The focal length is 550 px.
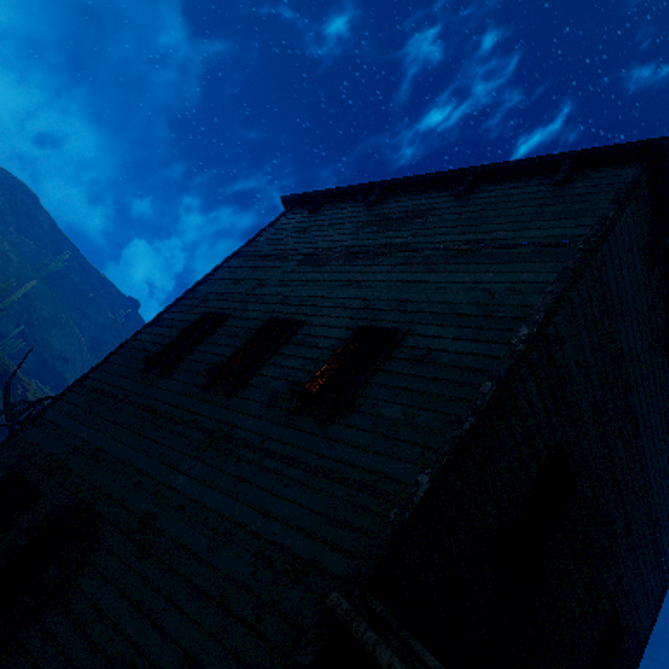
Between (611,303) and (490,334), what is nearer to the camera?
(490,334)

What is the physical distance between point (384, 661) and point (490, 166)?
7882mm

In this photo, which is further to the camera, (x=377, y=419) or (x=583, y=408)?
(x=583, y=408)

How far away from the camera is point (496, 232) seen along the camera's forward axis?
25.5 ft

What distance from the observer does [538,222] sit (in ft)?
24.5

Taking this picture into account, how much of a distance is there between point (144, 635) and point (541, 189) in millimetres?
7533

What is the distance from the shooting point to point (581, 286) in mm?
6325

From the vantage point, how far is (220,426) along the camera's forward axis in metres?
7.06

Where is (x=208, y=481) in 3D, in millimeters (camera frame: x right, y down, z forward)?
(-1374, 1637, 6211)

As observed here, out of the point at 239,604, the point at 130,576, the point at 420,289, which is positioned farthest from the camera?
the point at 420,289

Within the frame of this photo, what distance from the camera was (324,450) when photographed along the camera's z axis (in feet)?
18.7

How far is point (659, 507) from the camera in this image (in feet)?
30.5

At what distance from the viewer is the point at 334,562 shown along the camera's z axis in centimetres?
447

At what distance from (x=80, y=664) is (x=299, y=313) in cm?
515

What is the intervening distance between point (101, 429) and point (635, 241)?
812 cm

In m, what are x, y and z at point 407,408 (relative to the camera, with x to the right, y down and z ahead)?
(0.76, 0.77, 5.62)

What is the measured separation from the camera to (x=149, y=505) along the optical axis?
250 inches

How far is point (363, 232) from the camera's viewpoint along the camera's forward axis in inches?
395

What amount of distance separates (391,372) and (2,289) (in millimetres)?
43163

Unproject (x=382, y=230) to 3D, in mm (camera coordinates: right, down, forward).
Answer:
(875, -1781, 9699)

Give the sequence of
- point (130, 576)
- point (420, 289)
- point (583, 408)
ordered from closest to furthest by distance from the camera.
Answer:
1. point (130, 576)
2. point (583, 408)
3. point (420, 289)

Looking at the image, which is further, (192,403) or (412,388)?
(192,403)

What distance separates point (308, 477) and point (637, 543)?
258 inches
